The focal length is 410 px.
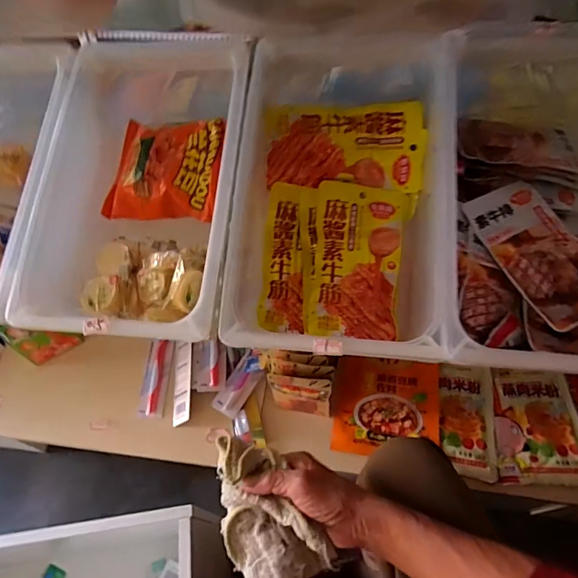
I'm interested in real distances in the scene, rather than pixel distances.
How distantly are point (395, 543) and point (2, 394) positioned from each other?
0.614m

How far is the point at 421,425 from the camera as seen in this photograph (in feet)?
1.879

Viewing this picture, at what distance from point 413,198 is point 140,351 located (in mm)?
523

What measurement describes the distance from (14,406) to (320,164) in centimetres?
59.2

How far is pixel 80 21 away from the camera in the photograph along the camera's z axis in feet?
0.765

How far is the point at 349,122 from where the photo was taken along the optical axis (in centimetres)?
44.8

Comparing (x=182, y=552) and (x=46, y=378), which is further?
(x=46, y=378)

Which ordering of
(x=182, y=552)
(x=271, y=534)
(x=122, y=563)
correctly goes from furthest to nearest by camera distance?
(x=122, y=563), (x=182, y=552), (x=271, y=534)

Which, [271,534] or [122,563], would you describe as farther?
[122,563]

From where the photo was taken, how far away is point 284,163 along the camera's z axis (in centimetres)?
45.5

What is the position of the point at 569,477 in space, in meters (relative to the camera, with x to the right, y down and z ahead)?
(0.360, 0.242, 0.531)

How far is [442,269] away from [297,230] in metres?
0.175

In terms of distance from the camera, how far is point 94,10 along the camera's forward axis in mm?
235

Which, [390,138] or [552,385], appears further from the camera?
[552,385]

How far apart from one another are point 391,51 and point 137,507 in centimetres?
115.7

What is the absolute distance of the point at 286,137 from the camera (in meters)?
0.449

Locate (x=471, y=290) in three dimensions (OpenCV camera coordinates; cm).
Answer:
(17.2, 0.1, 39.1)

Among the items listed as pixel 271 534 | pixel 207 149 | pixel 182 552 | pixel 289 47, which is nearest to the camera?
pixel 271 534

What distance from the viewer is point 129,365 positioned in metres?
0.715

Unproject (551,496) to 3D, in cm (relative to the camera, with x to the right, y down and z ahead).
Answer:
(33.4, 26.4, 52.8)

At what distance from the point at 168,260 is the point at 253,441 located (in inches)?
11.78

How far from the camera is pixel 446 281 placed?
0.344 metres

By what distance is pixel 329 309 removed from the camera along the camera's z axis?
429 millimetres
